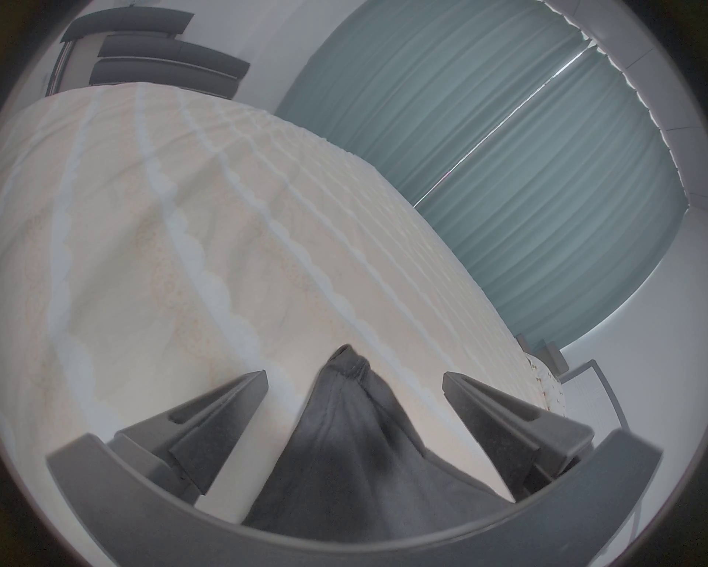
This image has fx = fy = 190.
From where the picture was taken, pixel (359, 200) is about 14.2 inches away.
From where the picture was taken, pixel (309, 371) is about 4.0 inches away.
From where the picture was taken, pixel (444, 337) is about 9.6 inches away.
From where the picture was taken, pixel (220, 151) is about 6.5 inches away.
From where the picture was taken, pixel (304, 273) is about 5.8 inches away.
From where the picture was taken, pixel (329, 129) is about 51.6 inches away.
